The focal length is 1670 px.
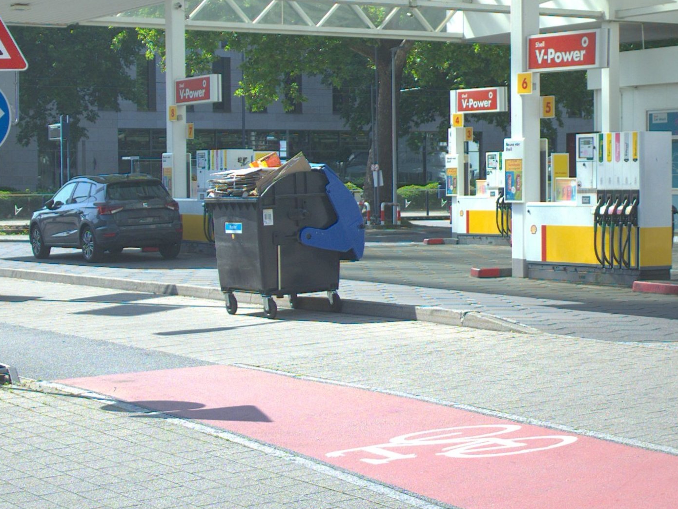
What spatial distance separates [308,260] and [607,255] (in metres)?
6.32

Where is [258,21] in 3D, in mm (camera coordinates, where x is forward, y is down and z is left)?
(39202, -5417, 1885)

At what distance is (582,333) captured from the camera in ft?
48.6

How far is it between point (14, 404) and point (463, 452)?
3.64 meters

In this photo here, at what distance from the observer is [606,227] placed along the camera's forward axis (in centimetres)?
2162

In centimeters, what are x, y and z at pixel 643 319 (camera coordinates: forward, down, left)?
(1657, 64, -302)

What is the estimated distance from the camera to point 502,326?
48.2ft

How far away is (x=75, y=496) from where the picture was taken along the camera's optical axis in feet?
27.3

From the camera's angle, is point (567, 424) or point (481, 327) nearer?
point (567, 424)

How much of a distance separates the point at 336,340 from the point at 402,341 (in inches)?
23.8

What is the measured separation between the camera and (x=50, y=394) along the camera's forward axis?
38.6ft

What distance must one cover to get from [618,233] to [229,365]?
9.36 metres

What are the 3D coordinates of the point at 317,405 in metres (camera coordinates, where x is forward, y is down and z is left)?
(11.09, 0.99, 0.14)

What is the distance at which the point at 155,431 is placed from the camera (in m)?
10.1

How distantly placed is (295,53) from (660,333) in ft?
111

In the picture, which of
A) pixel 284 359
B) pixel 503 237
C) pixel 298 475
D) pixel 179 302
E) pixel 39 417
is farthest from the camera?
pixel 503 237

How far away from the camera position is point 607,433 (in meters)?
9.55

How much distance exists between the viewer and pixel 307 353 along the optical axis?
13705 mm

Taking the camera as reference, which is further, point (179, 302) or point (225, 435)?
point (179, 302)

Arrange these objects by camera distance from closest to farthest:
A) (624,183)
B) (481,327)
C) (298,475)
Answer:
(298,475) < (481,327) < (624,183)

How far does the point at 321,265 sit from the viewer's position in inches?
658

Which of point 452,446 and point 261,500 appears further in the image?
point 452,446

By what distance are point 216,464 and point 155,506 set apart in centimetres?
100
